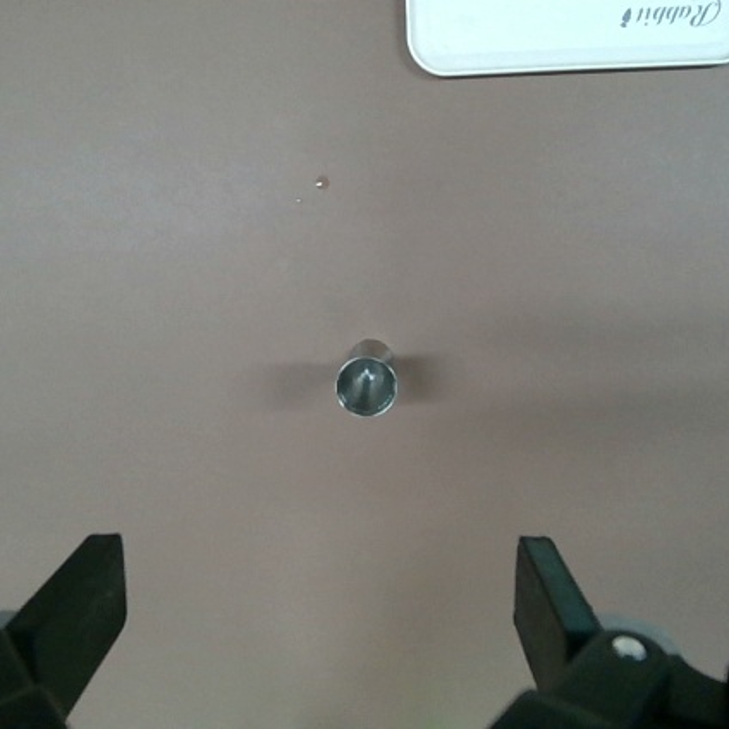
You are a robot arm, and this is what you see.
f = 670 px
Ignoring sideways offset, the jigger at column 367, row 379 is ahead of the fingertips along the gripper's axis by 35.4 centimeters.
